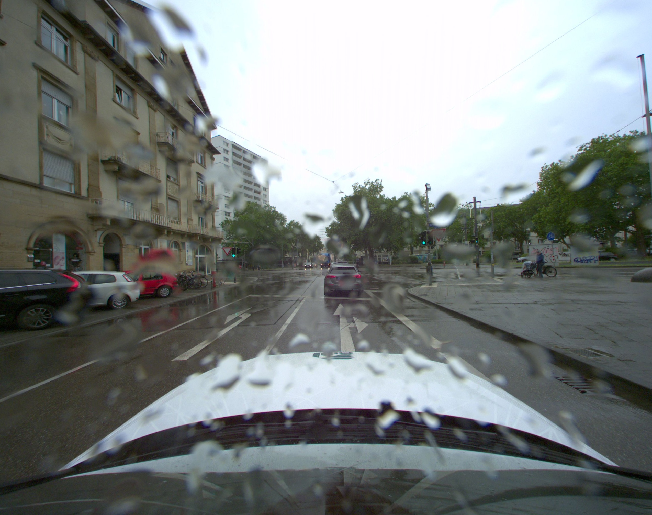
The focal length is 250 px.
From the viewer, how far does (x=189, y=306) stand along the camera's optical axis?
16.4 metres

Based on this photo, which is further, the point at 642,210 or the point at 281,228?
the point at 281,228

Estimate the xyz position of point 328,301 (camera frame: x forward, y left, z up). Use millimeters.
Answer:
(10556, -128, -1869)

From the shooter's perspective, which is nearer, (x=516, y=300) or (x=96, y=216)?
(x=516, y=300)

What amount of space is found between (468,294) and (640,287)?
548 cm

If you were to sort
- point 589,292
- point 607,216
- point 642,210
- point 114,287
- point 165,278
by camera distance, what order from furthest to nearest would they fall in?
point 607,216, point 642,210, point 165,278, point 114,287, point 589,292

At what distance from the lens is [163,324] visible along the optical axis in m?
12.6

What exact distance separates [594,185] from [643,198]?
456 inches

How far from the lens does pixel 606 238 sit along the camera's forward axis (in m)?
56.1

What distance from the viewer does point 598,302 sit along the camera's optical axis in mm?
6569

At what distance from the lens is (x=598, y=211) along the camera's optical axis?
38.7m

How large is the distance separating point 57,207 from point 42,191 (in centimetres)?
92

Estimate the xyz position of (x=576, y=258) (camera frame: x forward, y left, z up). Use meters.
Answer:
(21.47, -21.98, -0.10)

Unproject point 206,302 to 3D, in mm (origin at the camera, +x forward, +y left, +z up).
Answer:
(17654, 8429, -3118)

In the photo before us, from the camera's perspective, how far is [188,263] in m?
24.7

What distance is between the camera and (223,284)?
20943mm

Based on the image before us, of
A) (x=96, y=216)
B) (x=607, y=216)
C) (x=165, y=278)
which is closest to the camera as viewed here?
(x=165, y=278)

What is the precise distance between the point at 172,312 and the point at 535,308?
49.2ft

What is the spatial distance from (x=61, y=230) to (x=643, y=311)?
22.9 meters

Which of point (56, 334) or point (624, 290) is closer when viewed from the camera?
point (56, 334)

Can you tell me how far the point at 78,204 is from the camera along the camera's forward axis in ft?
46.8

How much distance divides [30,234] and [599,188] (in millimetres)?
74704

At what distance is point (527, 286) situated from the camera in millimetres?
10581
